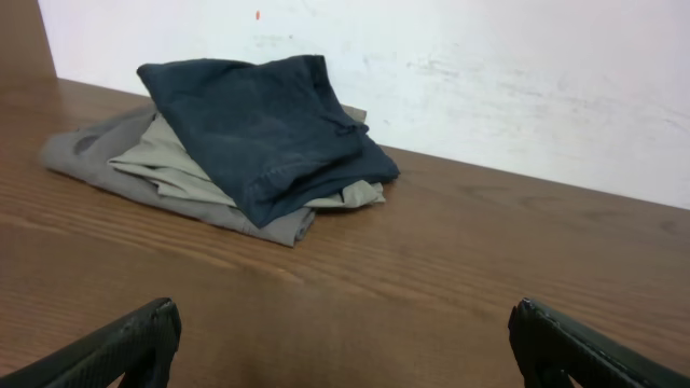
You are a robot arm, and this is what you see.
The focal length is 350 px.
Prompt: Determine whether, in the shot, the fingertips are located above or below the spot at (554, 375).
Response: above

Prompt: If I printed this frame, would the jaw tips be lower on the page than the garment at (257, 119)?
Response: yes

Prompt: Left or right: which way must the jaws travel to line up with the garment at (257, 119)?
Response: left

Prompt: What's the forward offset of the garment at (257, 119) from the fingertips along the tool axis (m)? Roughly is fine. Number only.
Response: 0.36

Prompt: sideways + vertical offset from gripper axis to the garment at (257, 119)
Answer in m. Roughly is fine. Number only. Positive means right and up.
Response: [-0.11, -0.03]

